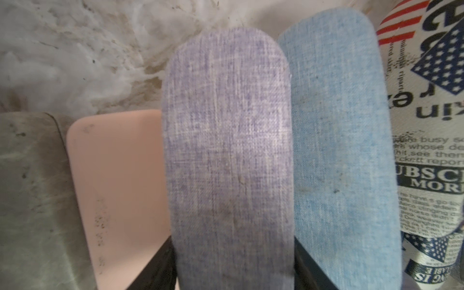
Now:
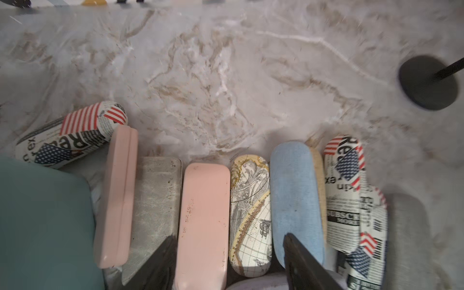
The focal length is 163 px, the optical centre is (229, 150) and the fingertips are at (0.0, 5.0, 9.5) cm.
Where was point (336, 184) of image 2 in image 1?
[414, 108]
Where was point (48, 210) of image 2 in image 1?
out of view
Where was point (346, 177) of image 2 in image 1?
[452, 84]
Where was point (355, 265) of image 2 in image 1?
[428, 248]
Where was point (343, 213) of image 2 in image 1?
[430, 170]
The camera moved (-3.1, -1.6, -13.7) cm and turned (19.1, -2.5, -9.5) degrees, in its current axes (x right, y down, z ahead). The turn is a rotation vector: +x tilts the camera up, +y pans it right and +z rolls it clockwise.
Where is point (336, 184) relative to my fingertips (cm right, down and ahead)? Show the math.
Same point in image 1: (414, 108)
Lens distortion: small
Corrected for the turn = (414, 108) rotated by (-19.1, 2.5, 9.5) degrees = (431, 196)
Disparity in x = 431 - 336 = 95 px
Pixels from centre = 431 - 229 = 202 px
Depth = (focal length · move right - pixels from centre · move ahead) / disparity = (163 · (-3.1) - 202 · (-13.7)) / 95 = (-505.3 - (-2767.4)) / 95 = 2262.1 / 95 = 23.8 cm
Right of the camera ≈ 15.7 cm
Down from the camera ≈ 4.6 cm
From the fingertips = (right, down, depth) - fingertips = (15.7, 4.6, 23.8) - (0.0, 5.0, 9.5) = (15.7, -0.4, 14.3) cm
Would closing now pinch that exact spot? no
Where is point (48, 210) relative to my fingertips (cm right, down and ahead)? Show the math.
Same point in image 1: out of view, so can't triangulate
Depth ≈ 16.5 cm
Right of the camera ≈ -18.4 cm
Down from the camera ≈ 5.6 cm
From the fingertips = (right, down, depth) - fingertips = (-18.4, 5.6, 16.5) - (0.0, 5.0, 9.5) = (-18.4, 0.6, 7.0) cm
Would closing now pinch that exact spot? no
